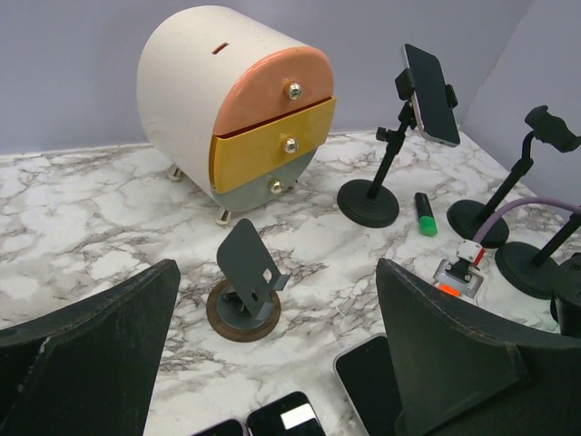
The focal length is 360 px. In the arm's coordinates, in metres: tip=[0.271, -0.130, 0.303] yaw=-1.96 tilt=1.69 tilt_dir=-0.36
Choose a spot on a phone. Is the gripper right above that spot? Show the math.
Phone: at (289, 417)
Where the gripper would land: below the image
Gap right in the image ≈ 0.055 m
Gap up in the image ≈ 0.032 m
Image right, in the arm's axes = (cos(yaw), sin(yaw)) = (cos(-1.96), sin(-1.96)) = (-0.379, -0.925)
Image up, in the arm's axes = (-sin(yaw), cos(yaw)) = (0.925, -0.379)
Move = gap right * image right + gap up * image up = 0.055 * (-0.379, -0.925) + 0.032 * (0.925, -0.379) = (0.009, -0.063) m
Goal = tip + move = (0.271, -0.130) + (0.009, -0.063) = (0.280, -0.193) m
Length of the move = sqrt(0.009^2 + (-0.063)^2) = 0.064 m
Lined up (within 0.02 m)? 0.064 >= 0.02, so no
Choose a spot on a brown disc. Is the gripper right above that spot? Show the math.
Brown disc: at (234, 335)
Where the gripper would land: below the image
Gap right in the image ≈ -0.011 m
Gap up in the image ≈ 0.120 m
Image right, in the arm's axes = (cos(yaw), sin(yaw)) = (cos(-1.96), sin(-1.96)) = (-0.379, -0.925)
Image up, in the arm's axes = (-sin(yaw), cos(yaw)) = (0.925, -0.379)
Move = gap right * image right + gap up * image up = -0.011 * (-0.379, -0.925) + 0.120 * (0.925, -0.379) = (0.115, -0.035) m
Goal = tip + move = (0.271, -0.130) + (0.115, -0.035) = (0.386, -0.165) m
Length of the move = sqrt(0.115^2 + (-0.035)^2) = 0.120 m
Lined up (within 0.02 m)? 0.120 >= 0.02, so no
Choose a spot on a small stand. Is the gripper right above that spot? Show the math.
Small stand: at (245, 292)
Where the gripper would land: below the image
Gap right in the image ≈ -0.007 m
Gap up in the image ≈ 0.128 m
Image right, in the arm's axes = (cos(yaw), sin(yaw)) = (cos(-1.96), sin(-1.96)) = (-0.379, -0.925)
Image up, in the arm's axes = (-sin(yaw), cos(yaw)) = (0.925, -0.379)
Move = gap right * image right + gap up * image up = -0.007 * (-0.379, -0.925) + 0.128 * (0.925, -0.379) = (0.121, -0.042) m
Goal = tip + move = (0.271, -0.130) + (0.121, -0.042) = (0.392, -0.172) m
Length of the move = sqrt(0.121^2 + (-0.042)^2) = 0.128 m
Lined up (within 0.02 m)? 0.128 >= 0.02, so no
